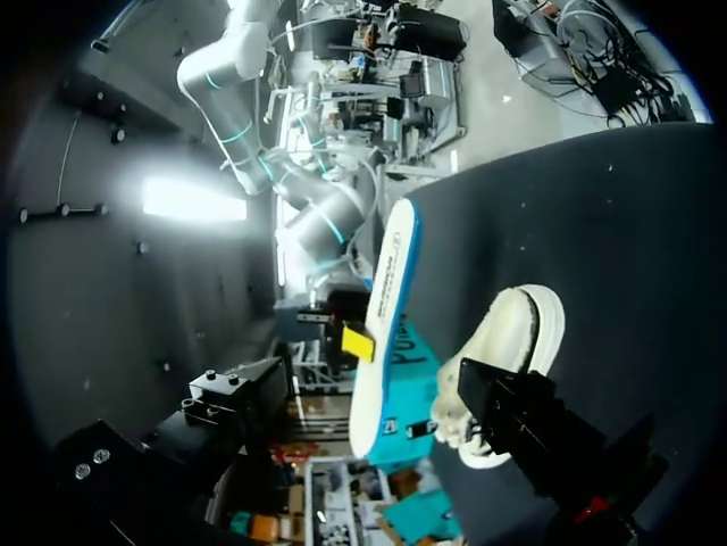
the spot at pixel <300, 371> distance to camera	4135 mm.
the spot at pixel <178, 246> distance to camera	2358 mm.
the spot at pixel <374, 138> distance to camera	3385 mm.
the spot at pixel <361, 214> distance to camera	430 mm.
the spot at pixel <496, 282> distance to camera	296 mm.
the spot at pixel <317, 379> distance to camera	4162 mm.
